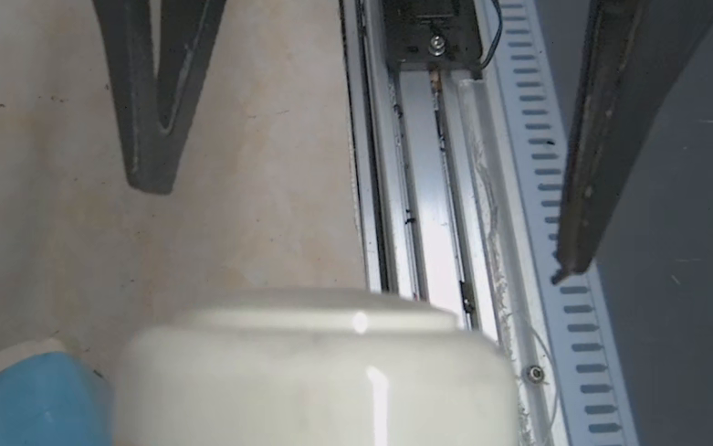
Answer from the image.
**Pick the farther one: the spot at pixel (443, 345) or the spot at pixel (678, 31). Answer in a sentence.**
Between the spot at pixel (443, 345) and the spot at pixel (678, 31), the more distant from the lens is the spot at pixel (678, 31).

**Pick the farther one: the spot at pixel (402, 5) or the spot at pixel (679, 408). Answer in a sentence.**
Between the spot at pixel (402, 5) and the spot at pixel (679, 408), the more distant from the lens is the spot at pixel (402, 5).

**What's the straight distance from the spot at pixel (678, 31) over to the spot at pixel (24, 164)? A rough figure will do. Answer in a sentence.**
The spot at pixel (678, 31) and the spot at pixel (24, 164) sit about 383 mm from each other.

**Range to the spot at pixel (309, 275)? A rough figure will do. Answer in a sentence.**
The spot at pixel (309, 275) has a depth from the camera of 382 mm.

**Could you tell me how far apart the spot at pixel (402, 5) and the spot at pixel (309, 275) really are? A rough figure will do. Answer in a sentence.**
The spot at pixel (402, 5) and the spot at pixel (309, 275) sit about 203 mm from each other.

**I need to know if the spot at pixel (444, 202) is closer than 220 mm to the camera. True or false?**
False

**How far is the spot at pixel (679, 408) away from the spot at pixel (444, 202)? A rough figure will do. Answer in a sentence.**
The distance from the spot at pixel (679, 408) to the spot at pixel (444, 202) is 172 mm.

**Compute the depth of the spot at pixel (24, 164) in camera coordinates. A rough figure will do. Answer in a sentence.**
From the viewpoint of this photo, the spot at pixel (24, 164) is 381 mm away.

